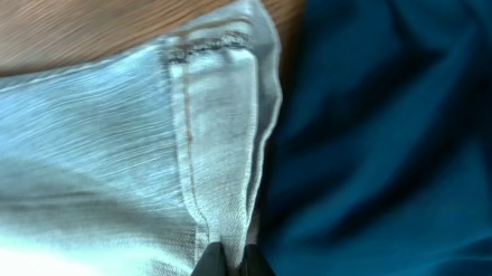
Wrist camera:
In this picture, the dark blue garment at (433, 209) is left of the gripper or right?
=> Right
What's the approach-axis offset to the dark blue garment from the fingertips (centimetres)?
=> 9.1 cm
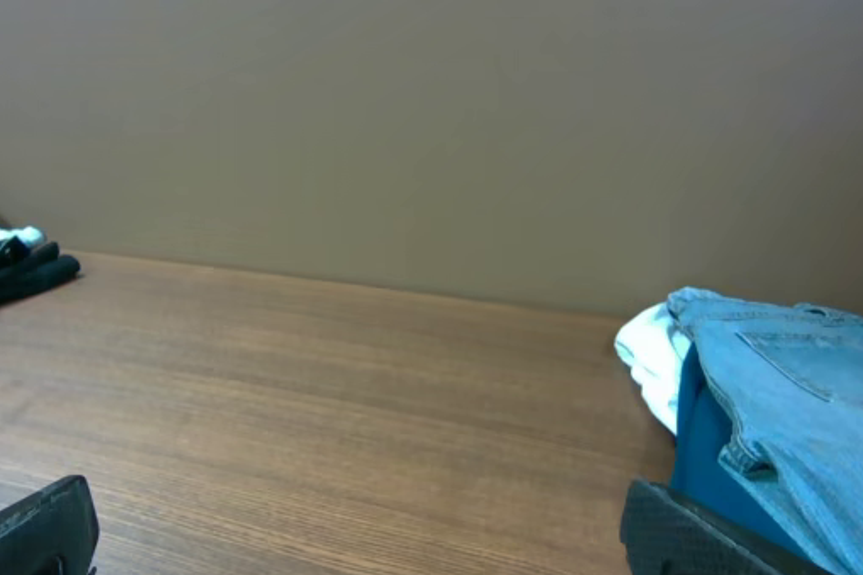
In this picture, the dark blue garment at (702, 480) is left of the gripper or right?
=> Right
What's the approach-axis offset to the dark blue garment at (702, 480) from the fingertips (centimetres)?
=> 19.7 cm
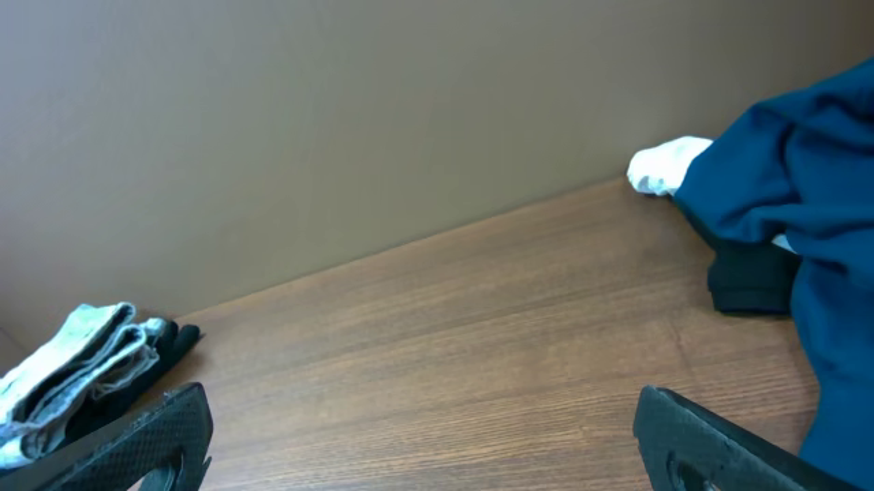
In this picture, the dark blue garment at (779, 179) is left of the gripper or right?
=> Right
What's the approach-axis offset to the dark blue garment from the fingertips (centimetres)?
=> 24.1 cm
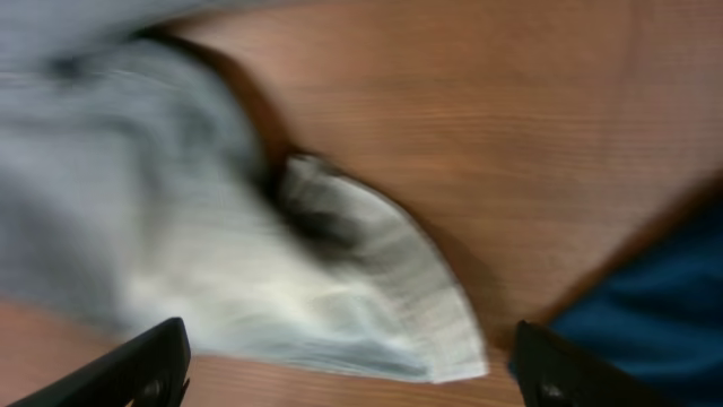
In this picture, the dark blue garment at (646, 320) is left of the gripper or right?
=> Right
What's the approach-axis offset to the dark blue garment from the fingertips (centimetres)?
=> 8.0 cm
